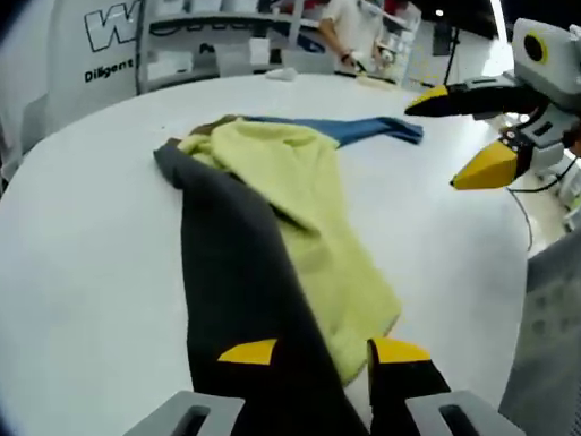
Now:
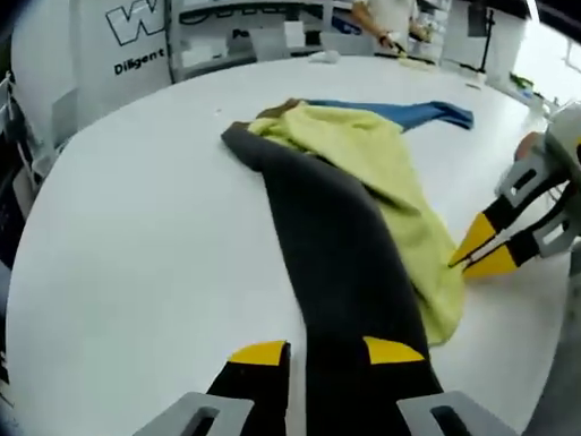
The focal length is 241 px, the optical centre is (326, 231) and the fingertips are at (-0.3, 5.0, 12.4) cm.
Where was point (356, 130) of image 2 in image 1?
[284, 147]
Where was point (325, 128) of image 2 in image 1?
[252, 145]
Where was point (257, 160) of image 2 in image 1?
[175, 177]
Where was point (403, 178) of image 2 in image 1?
[321, 196]
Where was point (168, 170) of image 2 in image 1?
[103, 186]
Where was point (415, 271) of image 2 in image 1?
[311, 297]
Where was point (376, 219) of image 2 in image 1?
[273, 240]
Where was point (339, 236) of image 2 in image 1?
[235, 257]
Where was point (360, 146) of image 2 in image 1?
[282, 163]
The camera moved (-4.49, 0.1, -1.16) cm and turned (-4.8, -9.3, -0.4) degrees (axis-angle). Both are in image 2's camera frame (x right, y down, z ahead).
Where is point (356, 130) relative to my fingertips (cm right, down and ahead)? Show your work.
Same point in image 1: (284, 147)
Lens distortion: too large to triangulate
Depth by eye ≈ 29.3 cm
Right of the camera ≈ 3.8 cm
Down from the camera ≈ -13.1 cm
Offset = (right, down, depth) − fingertips = (3.8, -13.1, 29.3) − (-0.3, 5.0, 12.4) = (4.1, -18.1, 16.9) cm
Is that point where the fingertips would close? no
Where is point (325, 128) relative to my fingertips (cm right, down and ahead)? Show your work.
Same point in image 1: (252, 145)
Lens distortion: too large to triangulate
Depth by eye ≈ 28.4 cm
Right of the camera ≈ -0.2 cm
Down from the camera ≈ -12.9 cm
Offset = (right, down, depth) − fingertips = (-0.2, -12.9, 28.4) − (-0.3, 5.0, 12.4) = (0.1, -17.9, 16.0) cm
Is that point where the fingertips would close? no
